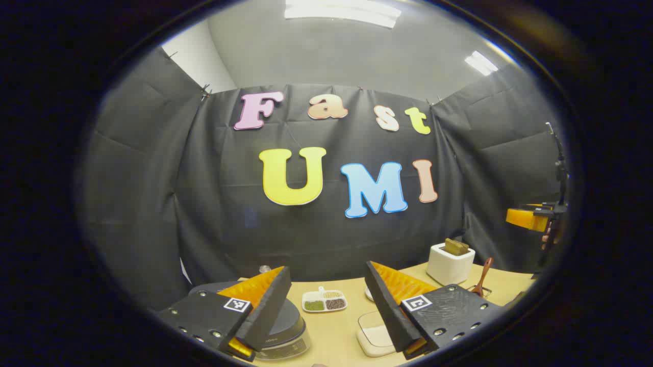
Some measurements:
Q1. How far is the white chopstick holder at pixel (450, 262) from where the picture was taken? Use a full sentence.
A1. The estimated depth of the white chopstick holder at pixel (450, 262) from the camera is 17.2 inches.

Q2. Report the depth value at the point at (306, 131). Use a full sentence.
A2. The photo places the point at (306, 131) at a depth of 34.3 inches.

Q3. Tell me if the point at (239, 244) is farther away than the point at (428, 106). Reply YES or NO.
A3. NO

